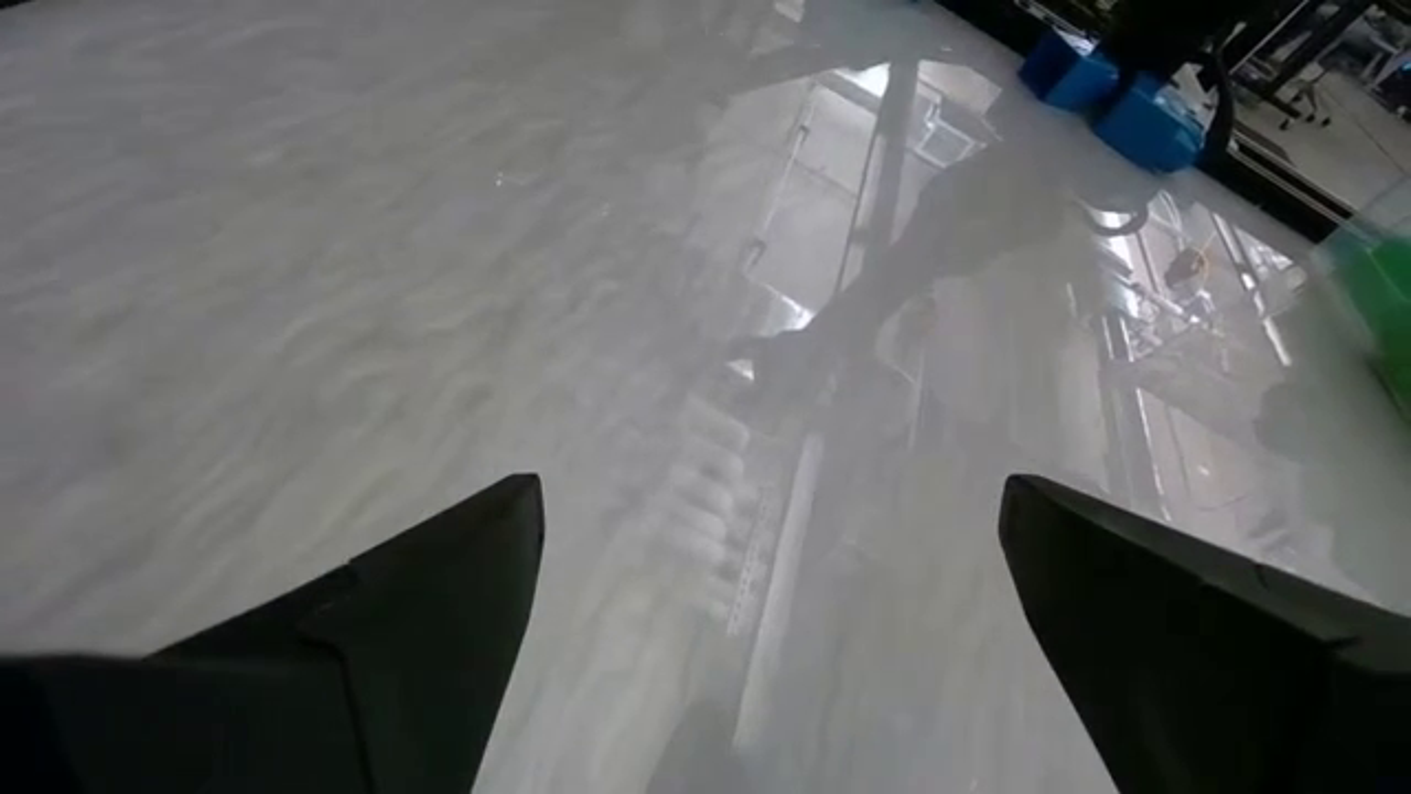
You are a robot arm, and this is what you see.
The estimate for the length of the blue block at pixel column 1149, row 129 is 59 millimeters.
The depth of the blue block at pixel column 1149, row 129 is 430 millimeters.
